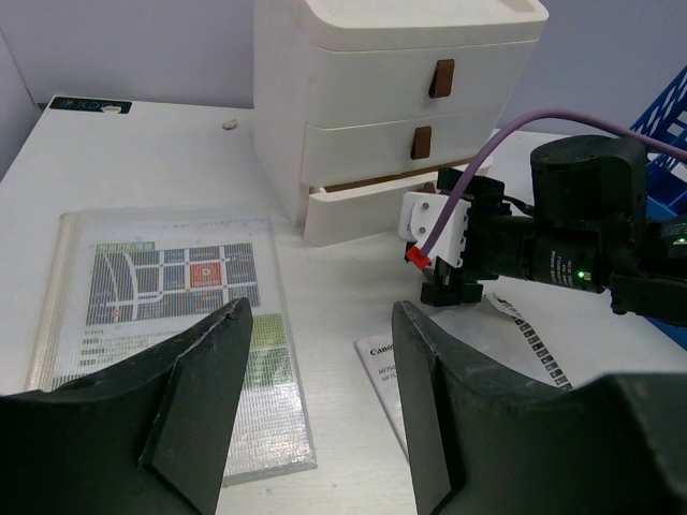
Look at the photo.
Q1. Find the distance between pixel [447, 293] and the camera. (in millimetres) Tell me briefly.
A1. 405 mm from the camera.

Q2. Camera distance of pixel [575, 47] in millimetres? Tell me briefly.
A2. About 677 mm from the camera.

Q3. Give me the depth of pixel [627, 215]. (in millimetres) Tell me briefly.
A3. 292 mm from the camera.

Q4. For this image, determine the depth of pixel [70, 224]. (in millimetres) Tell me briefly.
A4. Approximately 484 mm.

